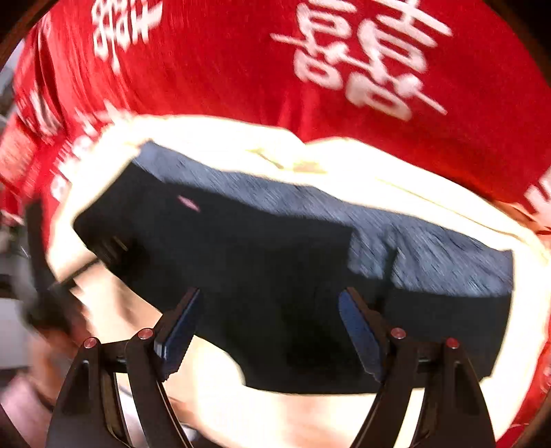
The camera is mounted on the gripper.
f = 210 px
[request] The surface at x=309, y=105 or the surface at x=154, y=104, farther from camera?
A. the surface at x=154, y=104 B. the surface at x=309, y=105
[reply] A
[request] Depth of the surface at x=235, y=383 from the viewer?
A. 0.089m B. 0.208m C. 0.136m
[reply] B
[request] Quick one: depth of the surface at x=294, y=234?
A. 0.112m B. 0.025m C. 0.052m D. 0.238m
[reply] D
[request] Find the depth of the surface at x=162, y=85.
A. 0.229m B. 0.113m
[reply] A
